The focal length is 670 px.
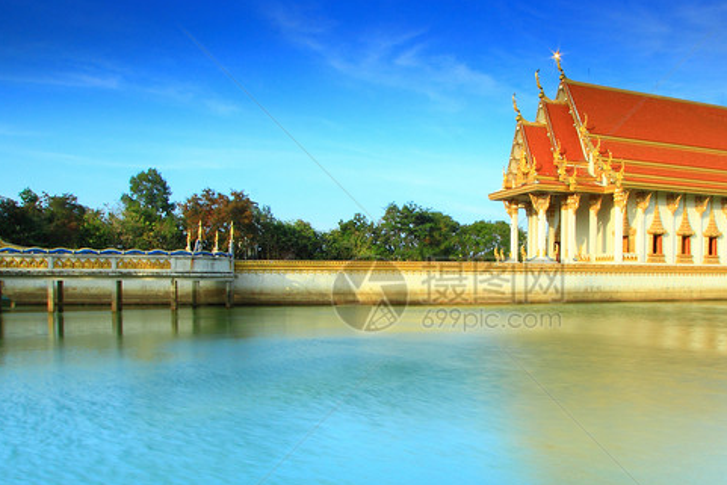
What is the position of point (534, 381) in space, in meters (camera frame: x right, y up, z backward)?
(2.29, -1.86, -8.71)

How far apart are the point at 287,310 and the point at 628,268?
1182cm

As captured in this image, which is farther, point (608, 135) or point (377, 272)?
point (608, 135)

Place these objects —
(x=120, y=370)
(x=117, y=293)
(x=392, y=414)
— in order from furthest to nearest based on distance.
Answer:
(x=117, y=293) > (x=120, y=370) > (x=392, y=414)

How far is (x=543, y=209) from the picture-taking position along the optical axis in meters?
25.1

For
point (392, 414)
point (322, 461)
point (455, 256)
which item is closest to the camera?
point (322, 461)

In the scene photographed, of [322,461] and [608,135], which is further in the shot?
[608,135]

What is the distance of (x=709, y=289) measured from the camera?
24128mm

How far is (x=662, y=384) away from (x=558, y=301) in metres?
14.0

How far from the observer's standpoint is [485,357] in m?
11.0

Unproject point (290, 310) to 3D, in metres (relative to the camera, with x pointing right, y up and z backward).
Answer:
(-2.06, -2.01, -20.02)

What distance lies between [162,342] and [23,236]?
1861 cm

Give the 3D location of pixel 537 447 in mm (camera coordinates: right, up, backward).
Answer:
(1515, -1792, -5627)

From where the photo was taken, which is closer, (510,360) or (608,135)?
(510,360)

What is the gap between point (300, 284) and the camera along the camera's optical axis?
20.3 meters

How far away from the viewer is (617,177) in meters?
24.5

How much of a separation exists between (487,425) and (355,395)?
212 cm

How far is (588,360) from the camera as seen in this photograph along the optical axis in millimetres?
10403

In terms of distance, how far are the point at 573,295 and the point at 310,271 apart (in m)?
8.81

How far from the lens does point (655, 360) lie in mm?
10236

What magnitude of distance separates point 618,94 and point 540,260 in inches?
444

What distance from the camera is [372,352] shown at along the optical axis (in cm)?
1165

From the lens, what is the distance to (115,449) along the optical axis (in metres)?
6.05
